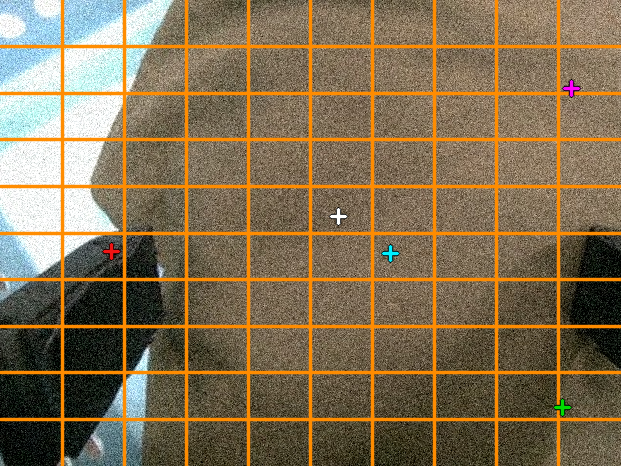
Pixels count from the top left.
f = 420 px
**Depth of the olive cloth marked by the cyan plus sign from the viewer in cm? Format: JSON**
{"estimate_cm": 8.4}

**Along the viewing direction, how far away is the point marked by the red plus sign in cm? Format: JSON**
{"estimate_cm": 7.9}

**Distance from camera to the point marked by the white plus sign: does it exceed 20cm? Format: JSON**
{"estimate": false}

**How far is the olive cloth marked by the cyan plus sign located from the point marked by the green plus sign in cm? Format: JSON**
{"estimate_cm": 4.9}

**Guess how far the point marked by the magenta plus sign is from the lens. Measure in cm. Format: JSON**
{"estimate_cm": 8.9}

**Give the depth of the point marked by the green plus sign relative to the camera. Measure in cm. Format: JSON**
{"estimate_cm": 8.5}

